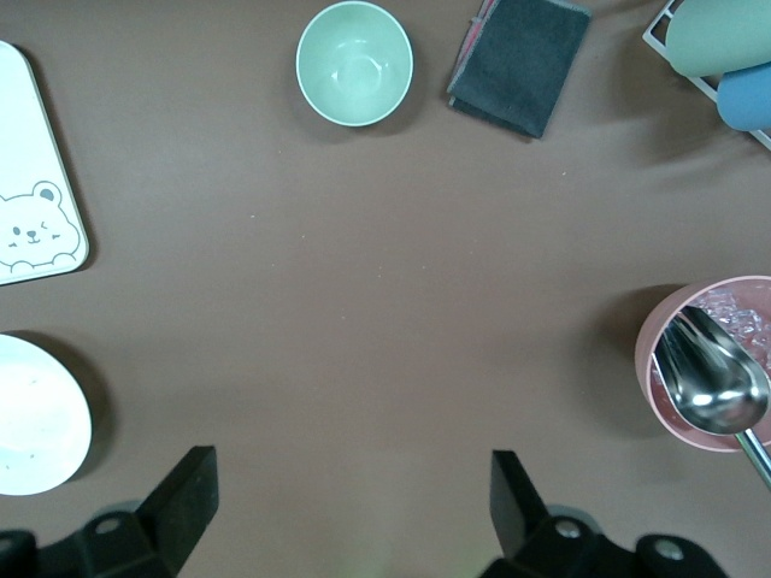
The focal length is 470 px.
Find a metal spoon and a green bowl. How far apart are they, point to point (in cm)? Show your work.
Metal spoon: at (718, 388), depth: about 51.2 cm
Green bowl: at (354, 53), depth: about 51.0 cm
Offset across the image: about 54.6 cm
Depth offset = 51.2 - 51.0 = 0.2 cm
Distance = sqrt(offset across the image^2 + depth offset^2) = sqrt(54.6^2 + 0.2^2) = 54.6 cm
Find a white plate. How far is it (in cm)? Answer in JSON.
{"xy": [43, 408], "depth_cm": 61.6}
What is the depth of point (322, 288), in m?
0.581
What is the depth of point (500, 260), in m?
0.568
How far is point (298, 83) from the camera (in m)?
0.533
